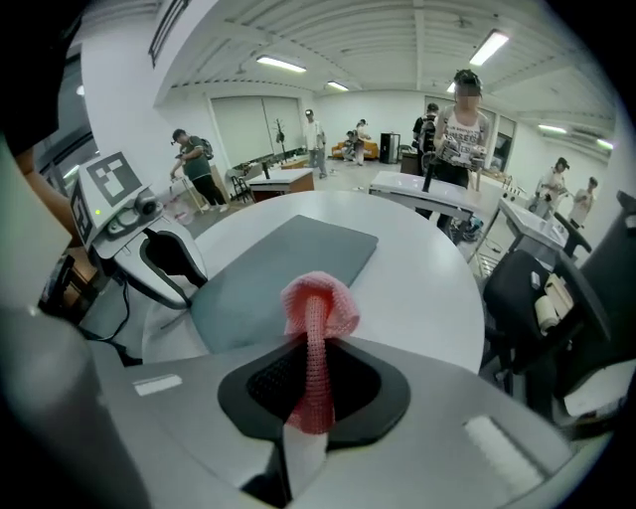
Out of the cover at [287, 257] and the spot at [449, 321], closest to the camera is the spot at [449, 321].
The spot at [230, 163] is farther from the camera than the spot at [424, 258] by 293.2 centimetres.
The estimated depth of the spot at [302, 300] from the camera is 11.3 centimetres.
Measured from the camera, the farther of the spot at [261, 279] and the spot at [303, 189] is the spot at [303, 189].
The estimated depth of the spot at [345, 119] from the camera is 431.5 centimetres.
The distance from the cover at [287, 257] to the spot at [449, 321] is 19.7 centimetres.
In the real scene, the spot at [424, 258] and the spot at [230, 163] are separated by 444.4 centimetres, point to point.
